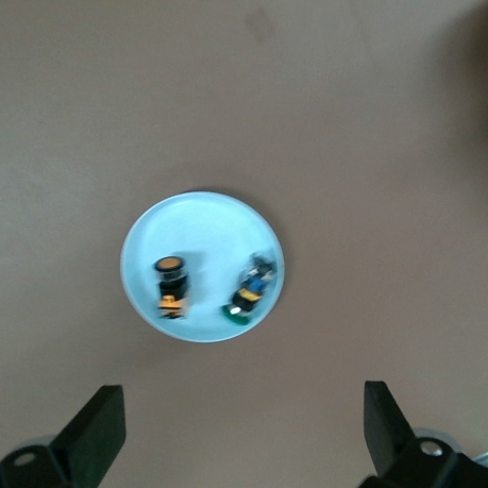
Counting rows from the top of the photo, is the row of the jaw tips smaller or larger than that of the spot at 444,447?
smaller
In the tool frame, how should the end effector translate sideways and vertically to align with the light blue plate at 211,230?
2.4 inches to the left, 1.7 inches up
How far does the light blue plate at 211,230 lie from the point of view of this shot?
18.9 inches
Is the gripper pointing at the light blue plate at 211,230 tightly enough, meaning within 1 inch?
no
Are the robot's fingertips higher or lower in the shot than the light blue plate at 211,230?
lower
